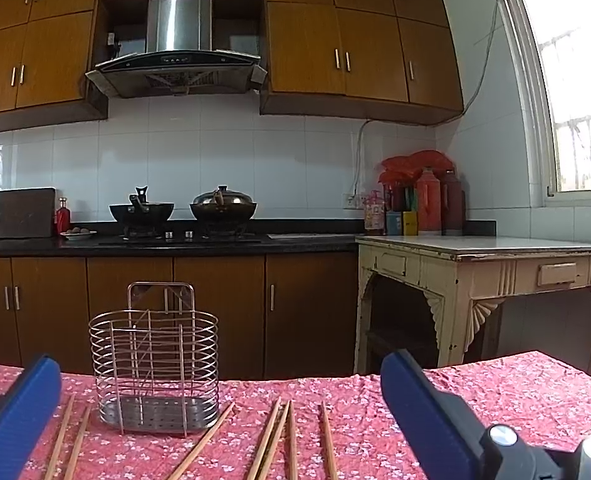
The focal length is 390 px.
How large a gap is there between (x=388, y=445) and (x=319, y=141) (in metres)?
1.90

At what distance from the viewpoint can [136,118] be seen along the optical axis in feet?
6.26

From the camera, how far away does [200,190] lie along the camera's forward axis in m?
1.99

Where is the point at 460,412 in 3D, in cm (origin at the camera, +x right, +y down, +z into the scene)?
(4.2, 4.1, 8.2)

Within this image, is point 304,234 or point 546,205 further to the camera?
point 304,234

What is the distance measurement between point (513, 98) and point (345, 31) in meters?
0.89

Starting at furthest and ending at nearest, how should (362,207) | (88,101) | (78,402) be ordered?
(362,207)
(88,101)
(78,402)

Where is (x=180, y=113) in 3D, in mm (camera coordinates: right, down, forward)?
(-608, -699, 1954)

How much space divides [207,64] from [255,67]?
0.744 feet

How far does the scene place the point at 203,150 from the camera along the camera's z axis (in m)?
1.99

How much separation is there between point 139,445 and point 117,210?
1431mm

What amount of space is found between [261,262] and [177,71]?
3.138 ft

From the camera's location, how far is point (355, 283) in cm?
159.7

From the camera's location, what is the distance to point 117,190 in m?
1.90

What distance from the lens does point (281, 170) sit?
81.60 inches

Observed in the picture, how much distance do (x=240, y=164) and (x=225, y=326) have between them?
36.10 inches

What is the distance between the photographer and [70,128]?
183.4 centimetres

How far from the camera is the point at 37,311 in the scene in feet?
4.38

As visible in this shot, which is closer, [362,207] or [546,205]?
[546,205]

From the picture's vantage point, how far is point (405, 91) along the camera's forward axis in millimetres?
1823

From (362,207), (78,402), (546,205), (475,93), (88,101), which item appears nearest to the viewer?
(78,402)

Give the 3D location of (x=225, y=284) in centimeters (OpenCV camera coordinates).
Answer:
(-27.2, 17.4, 149.3)

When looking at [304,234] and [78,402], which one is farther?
[304,234]
